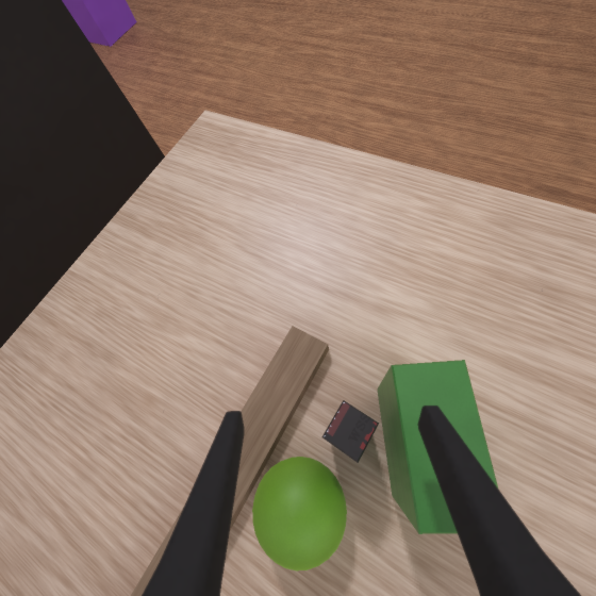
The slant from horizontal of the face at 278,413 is 0 degrees.
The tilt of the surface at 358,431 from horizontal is 0 degrees.
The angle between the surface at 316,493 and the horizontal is 38 degrees.
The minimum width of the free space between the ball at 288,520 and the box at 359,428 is 1.5 cm.
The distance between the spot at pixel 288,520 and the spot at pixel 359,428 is 6.2 cm.
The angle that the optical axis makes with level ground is 65 degrees.
